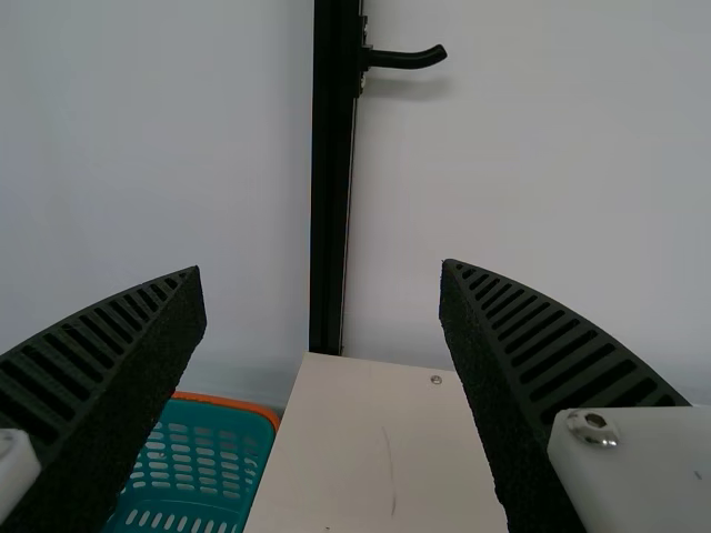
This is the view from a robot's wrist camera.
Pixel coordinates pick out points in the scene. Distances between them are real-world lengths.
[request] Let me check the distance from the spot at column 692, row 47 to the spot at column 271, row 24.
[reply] 0.402 metres
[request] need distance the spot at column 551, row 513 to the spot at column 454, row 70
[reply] 0.442 metres
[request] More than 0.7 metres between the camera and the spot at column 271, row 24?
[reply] No
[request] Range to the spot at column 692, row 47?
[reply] 0.406 metres
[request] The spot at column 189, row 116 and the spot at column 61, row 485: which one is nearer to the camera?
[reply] The spot at column 61, row 485
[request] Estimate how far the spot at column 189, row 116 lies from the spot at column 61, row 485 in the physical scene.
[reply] 0.472 metres
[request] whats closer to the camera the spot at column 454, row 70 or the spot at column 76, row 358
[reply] The spot at column 76, row 358
